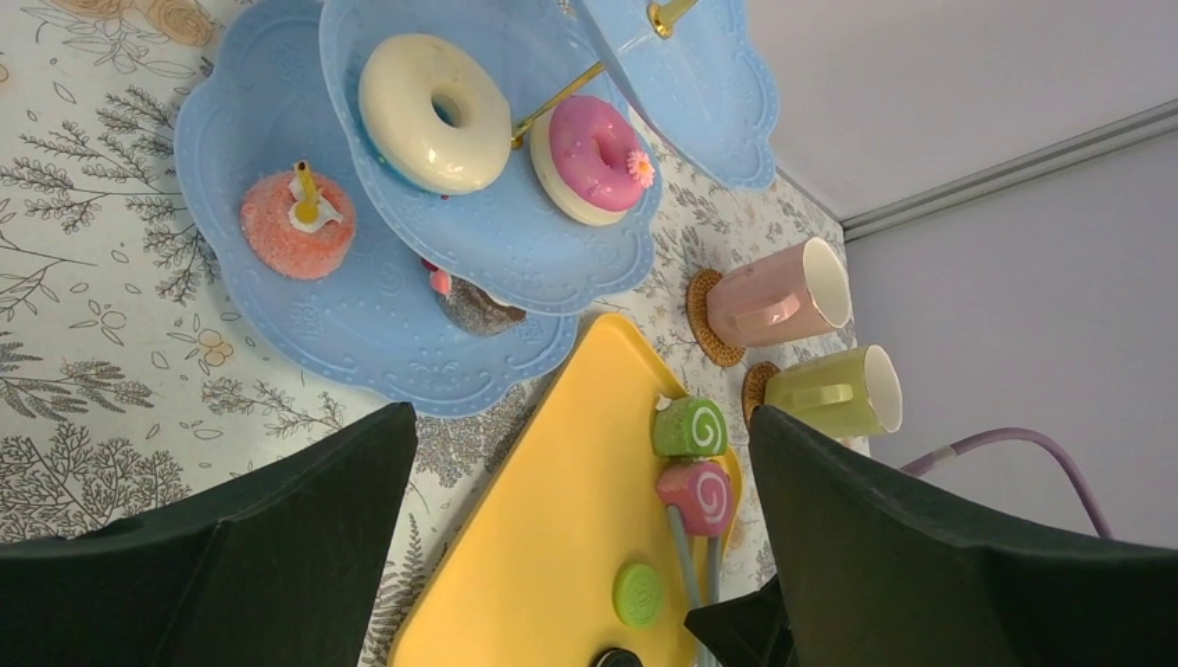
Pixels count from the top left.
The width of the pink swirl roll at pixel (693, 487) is 2.5 in.
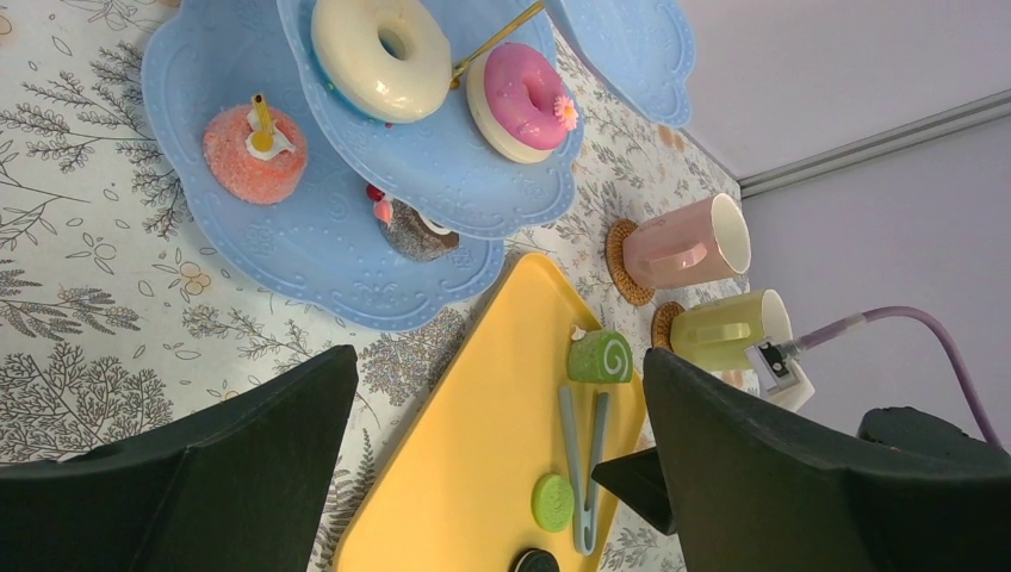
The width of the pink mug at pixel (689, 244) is 2.9 in.
